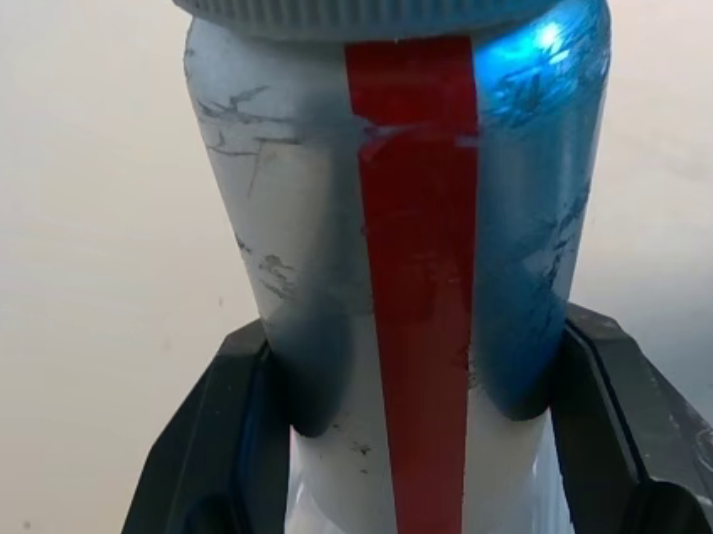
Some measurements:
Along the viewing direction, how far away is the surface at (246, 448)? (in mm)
87 millimetres

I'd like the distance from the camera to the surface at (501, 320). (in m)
0.091 metres

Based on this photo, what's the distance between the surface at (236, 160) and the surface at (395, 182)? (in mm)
20 millimetres

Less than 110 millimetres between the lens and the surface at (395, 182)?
yes

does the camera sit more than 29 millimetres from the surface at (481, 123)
yes

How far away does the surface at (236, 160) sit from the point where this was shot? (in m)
0.082 metres

